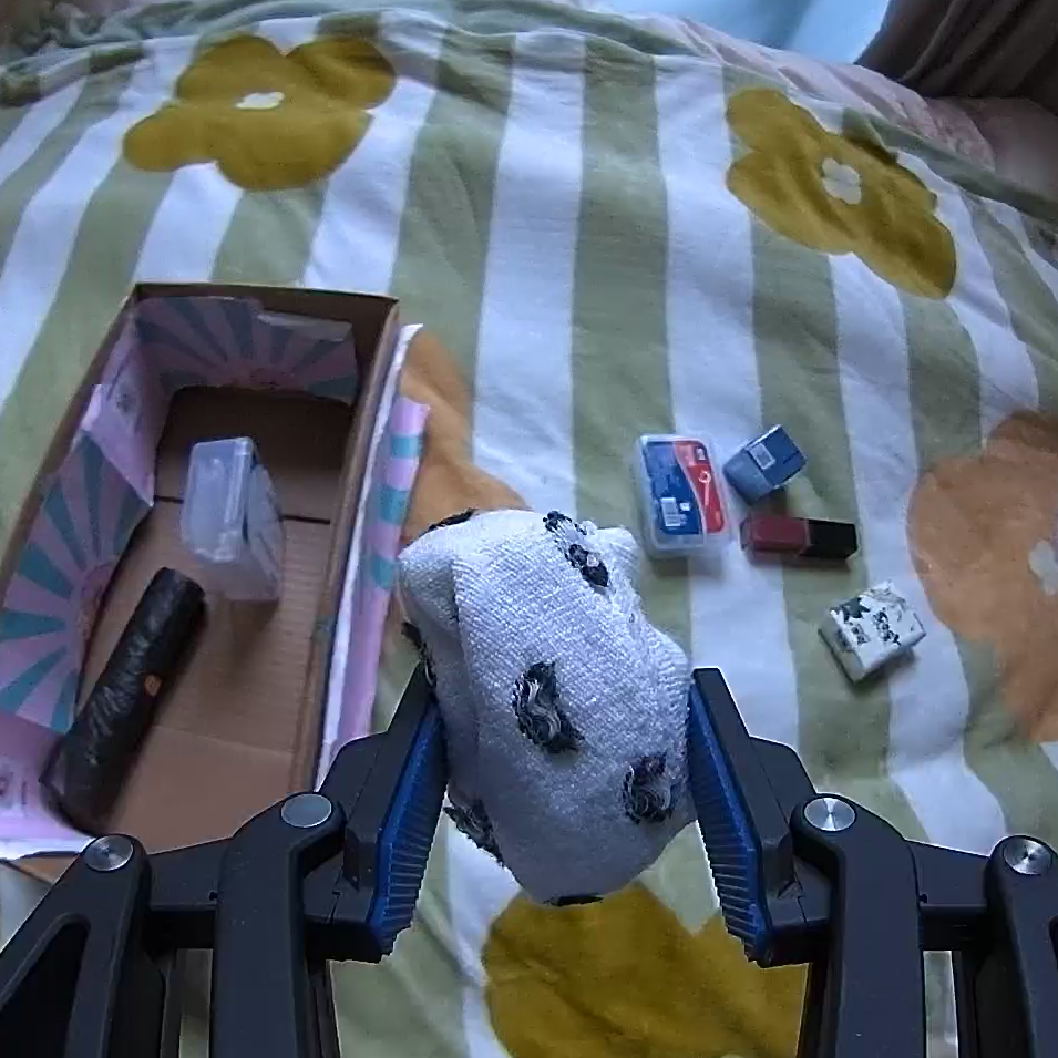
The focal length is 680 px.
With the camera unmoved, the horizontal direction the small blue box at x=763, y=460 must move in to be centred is left.
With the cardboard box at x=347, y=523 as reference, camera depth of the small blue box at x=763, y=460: farther.
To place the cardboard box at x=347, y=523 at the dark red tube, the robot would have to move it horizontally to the right in the image.
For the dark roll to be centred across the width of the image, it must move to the right.
